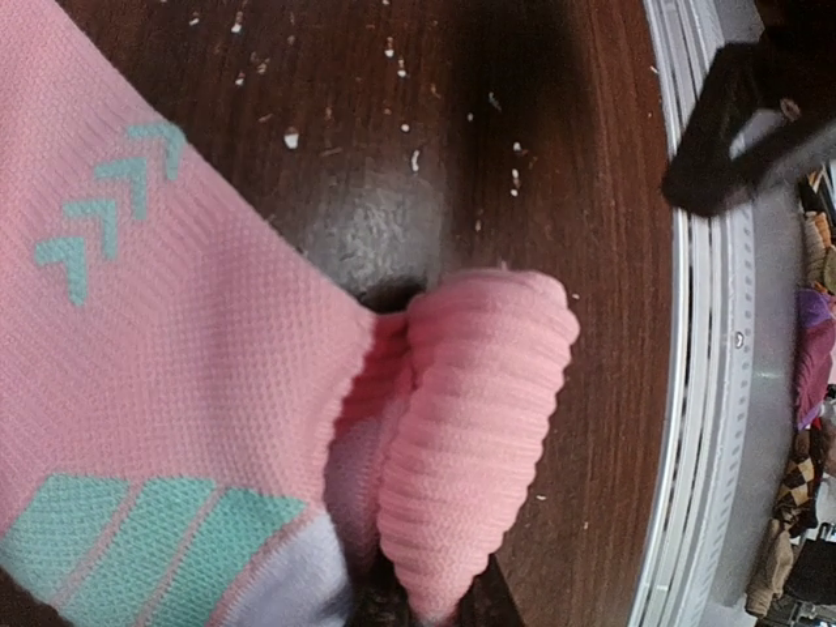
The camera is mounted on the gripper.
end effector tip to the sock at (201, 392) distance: 6.3 centimetres
